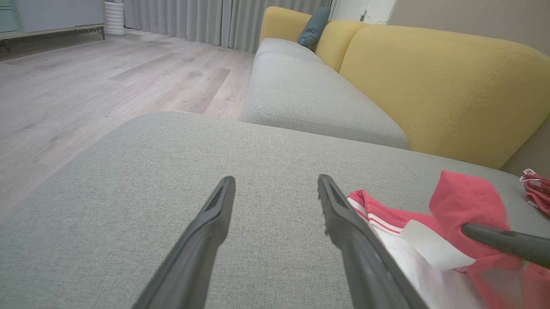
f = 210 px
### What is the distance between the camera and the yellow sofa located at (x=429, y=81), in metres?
Approximately 0.716 m.

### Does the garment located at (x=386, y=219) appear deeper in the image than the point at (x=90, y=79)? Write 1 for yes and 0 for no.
0

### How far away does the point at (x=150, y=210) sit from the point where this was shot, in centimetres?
About 23.0 cm from the camera.

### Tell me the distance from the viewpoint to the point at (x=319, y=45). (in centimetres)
Depth: 215.3 cm.

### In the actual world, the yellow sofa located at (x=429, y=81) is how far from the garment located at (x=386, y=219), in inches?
roughly 28.1 in

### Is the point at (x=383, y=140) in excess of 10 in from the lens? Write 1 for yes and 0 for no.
1

